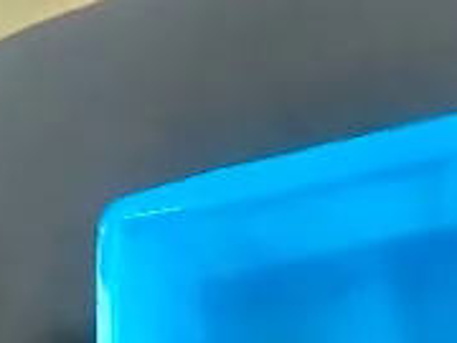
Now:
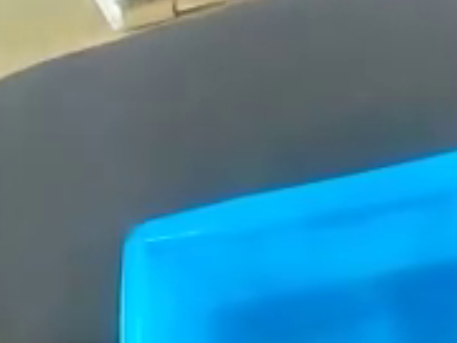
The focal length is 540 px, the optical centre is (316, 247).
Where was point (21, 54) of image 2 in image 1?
[15, 16]
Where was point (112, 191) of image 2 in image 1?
[98, 161]
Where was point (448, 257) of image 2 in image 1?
[445, 225]
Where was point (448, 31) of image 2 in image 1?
out of view
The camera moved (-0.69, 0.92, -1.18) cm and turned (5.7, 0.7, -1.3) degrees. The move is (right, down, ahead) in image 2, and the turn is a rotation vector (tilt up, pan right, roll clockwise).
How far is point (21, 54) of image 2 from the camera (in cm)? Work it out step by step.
Match in image 1: (15, 16)
Lens distortion: too large to triangulate
Depth ≈ 160.4 cm
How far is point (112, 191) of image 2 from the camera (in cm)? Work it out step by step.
Match in image 1: (98, 161)
Lens distortion: too large to triangulate
Depth ≈ 29.3 cm
